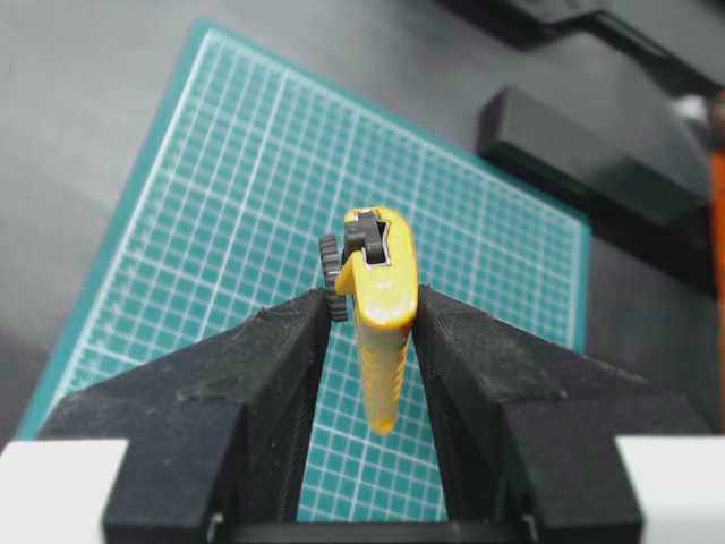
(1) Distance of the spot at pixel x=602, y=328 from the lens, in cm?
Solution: around 48.1 centimetres
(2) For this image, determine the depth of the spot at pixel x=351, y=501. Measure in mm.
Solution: around 353 millimetres
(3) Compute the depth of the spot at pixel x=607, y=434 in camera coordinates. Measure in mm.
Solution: around 79 millimetres
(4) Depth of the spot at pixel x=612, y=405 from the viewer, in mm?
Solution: around 84 millimetres
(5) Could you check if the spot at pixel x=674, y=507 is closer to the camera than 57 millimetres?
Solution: no
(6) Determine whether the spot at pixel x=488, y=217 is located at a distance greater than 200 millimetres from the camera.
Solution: yes
